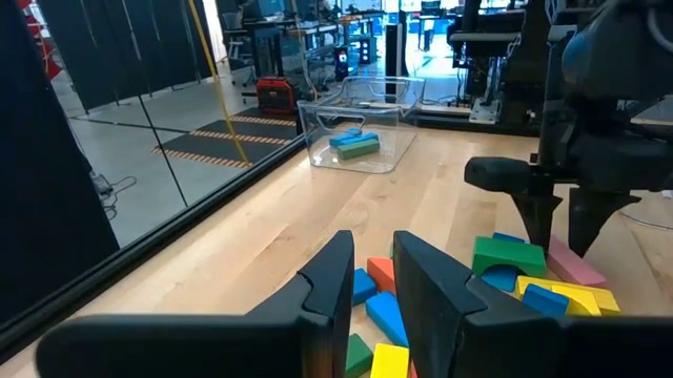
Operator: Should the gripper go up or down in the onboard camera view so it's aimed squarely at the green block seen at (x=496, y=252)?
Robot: Head down to aim at the green block seen at (x=496, y=252).
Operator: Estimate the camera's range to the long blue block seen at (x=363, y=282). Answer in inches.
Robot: The long blue block seen at (x=363, y=282) sits about 12.2 inches away.
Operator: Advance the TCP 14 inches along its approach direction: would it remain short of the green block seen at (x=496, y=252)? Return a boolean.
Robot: false
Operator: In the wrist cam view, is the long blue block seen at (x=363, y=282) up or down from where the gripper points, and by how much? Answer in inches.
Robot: Just 5.0 inches down.
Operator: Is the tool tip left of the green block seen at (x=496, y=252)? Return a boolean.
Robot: true
